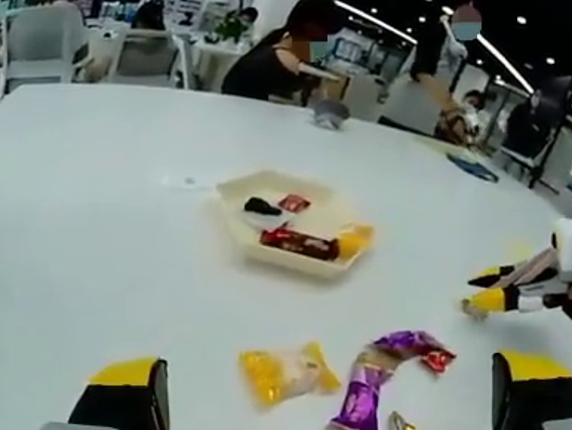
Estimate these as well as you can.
Prompt: which one is more distant the point at (501, 362) or the point at (177, 261)
Response: The point at (177, 261) is more distant.

Prompt: Which is farther from the spot the photo was taken from, the point at (242, 323) or the point at (171, 54)?
Response: The point at (171, 54) sits farther back.

Prompt: From the point at (501, 362), how far is the point at (516, 168), in centimetres?
Response: Around 219 centimetres.

Prompt: Find the depth of the point at (378, 371). (in centimetres)
Response: Roughly 24 centimetres.

Prompt: Who's closer to the camera, the point at (417, 144) or the point at (516, 168)?
Response: The nearer one is the point at (417, 144).

Prompt: Based on this photo, what's the distance between the point at (417, 144) and the point at (177, 261), in centimetres?
Response: Approximately 118 centimetres.

Prompt: I want to know how far the point at (378, 371) is from the point at (171, 54). (in centimetres)
Response: Close to 173 centimetres.

